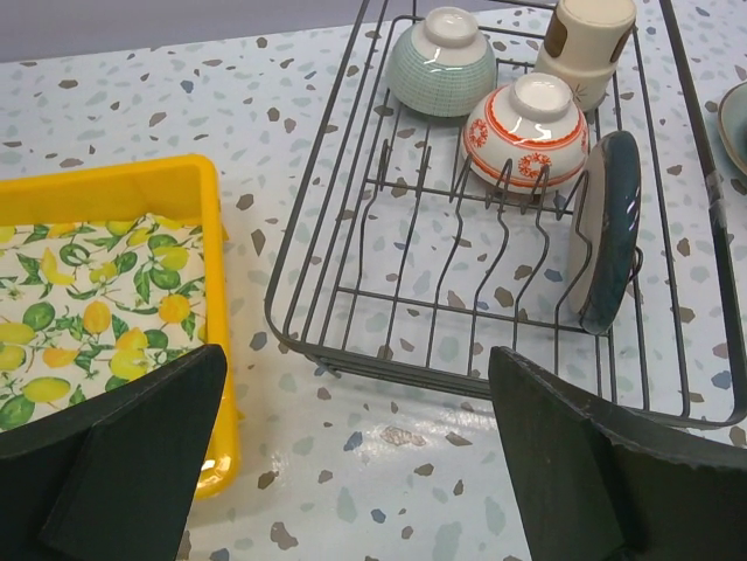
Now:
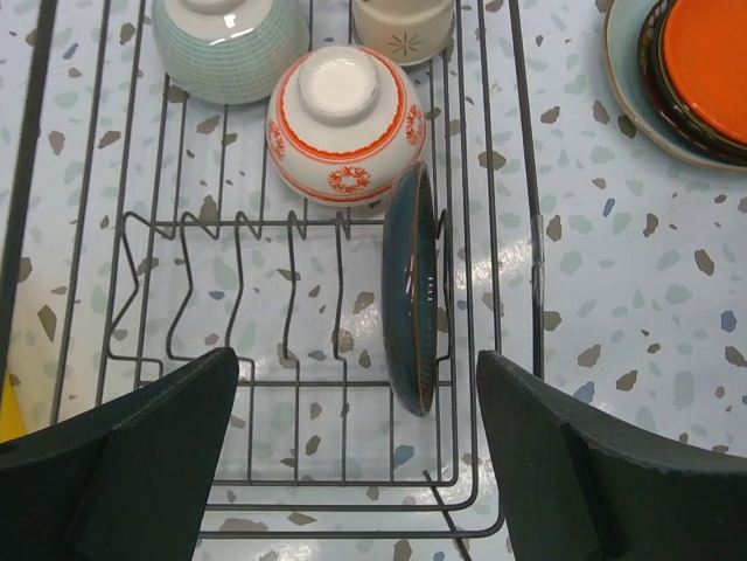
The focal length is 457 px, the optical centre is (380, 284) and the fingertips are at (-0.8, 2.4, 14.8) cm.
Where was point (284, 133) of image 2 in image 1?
[490, 125]
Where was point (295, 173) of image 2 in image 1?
[489, 158]
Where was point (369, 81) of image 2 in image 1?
[564, 96]
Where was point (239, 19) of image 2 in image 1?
[464, 55]
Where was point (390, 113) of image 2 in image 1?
[573, 123]
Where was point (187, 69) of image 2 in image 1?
[415, 82]
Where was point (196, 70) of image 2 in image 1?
[422, 83]
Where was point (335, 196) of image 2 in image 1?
[518, 180]
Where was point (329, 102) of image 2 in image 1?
[535, 103]
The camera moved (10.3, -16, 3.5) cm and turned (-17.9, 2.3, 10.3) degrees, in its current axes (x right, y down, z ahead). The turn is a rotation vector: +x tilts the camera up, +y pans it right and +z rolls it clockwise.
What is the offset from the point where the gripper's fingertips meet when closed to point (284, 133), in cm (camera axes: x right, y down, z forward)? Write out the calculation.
In image 1: (490, 125)
Lens distortion: small
Corrected for the turn = (490, 125) rotated by (17.9, -2.3, -10.3) degrees = (440, -79)
Disparity in y = -79 - 133 = -212 px
Pixels from centre = -79 - 284 = -363 px
Depth = (focal length * move down - pixels from centre * move ahead) / disparity = (457 * (-16) - (-363) * 3.5) / (-212) = (-7312 - (-1270.5)) / (-212) = -6041.5 / (-212) = 28.5 cm
Right of the camera = (x - centre x) * depth / focal length = (284 - 380) * 28.5 / 457 = -6.0 cm
Down from the camera = (y - centre y) * depth / focal length = (133 - 284) * 28.5 / 457 = -9.4 cm
Offset = (right, down, depth) - fingertips = (-6.0, -9.4, 28.5) - (-0.8, 2.4, 14.8) = (-5.2, -11.8, 13.7) cm
Would closing now pinch that exact spot? no
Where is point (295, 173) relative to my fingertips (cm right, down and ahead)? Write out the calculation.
In image 1: (489, 158)
Lens distortion: small
Corrected for the turn = (489, 158) rotated by (17.9, -2.3, -10.3) degrees = (444, -34)
Disparity in y = -34 - 173 = -207 px
Pixels from centre = -34 - 284 = -318 px
Depth = (focal length * move down - pixels from centre * move ahead) / disparity = (457 * (-16) - (-318) * 3.5) / (-207) = (-7312 - (-1113)) / (-207) = -6199 / (-207) = 29.9 cm
Right of the camera = (x - centre x) * depth / focal length = (295 - 380) * 29.9 / 457 = -5.6 cm
Down from the camera = (y - centre y) * depth / focal length = (173 - 284) * 29.9 / 457 = -7.3 cm
Offset = (right, down, depth) - fingertips = (-5.6, -7.3, 29.9) - (-0.8, 2.4, 14.8) = (-4.8, -9.7, 15.1) cm
Would closing now pinch that exact spot? no
